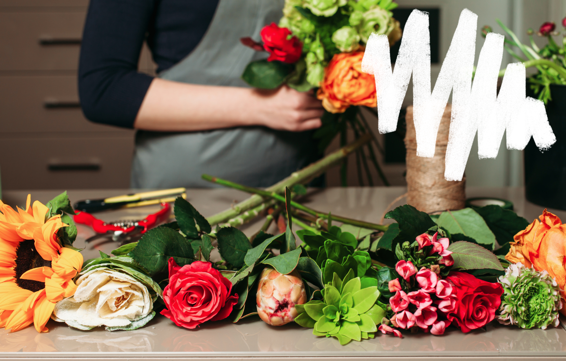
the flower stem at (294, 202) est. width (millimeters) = 8
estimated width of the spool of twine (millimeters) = 72
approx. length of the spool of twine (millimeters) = 134
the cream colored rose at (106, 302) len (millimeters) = 90
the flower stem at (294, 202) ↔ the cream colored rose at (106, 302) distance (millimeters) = 327
